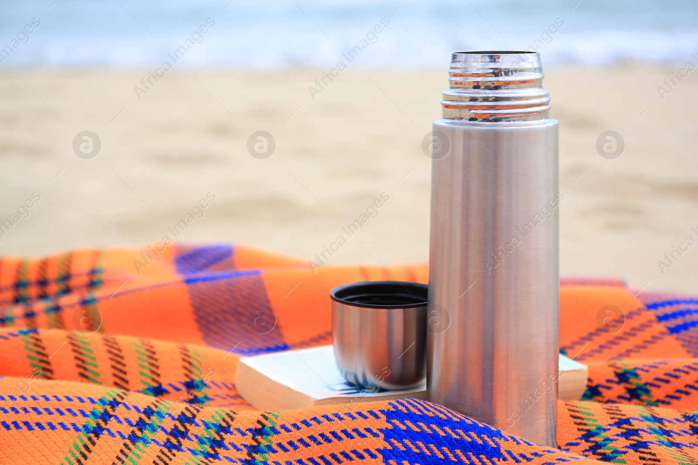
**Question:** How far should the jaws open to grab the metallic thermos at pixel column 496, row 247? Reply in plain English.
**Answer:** Around 2.7 inches, I'd say.

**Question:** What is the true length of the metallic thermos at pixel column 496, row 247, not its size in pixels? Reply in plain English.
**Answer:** About 8.2 inches, I think.

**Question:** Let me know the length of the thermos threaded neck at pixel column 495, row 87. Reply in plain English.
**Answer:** Best guess, 2.2 inches.

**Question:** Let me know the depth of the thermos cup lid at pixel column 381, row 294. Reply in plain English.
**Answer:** I'd say 25.4 inches.

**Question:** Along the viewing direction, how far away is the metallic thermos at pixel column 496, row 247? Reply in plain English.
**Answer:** Depth: 21.6 inches.

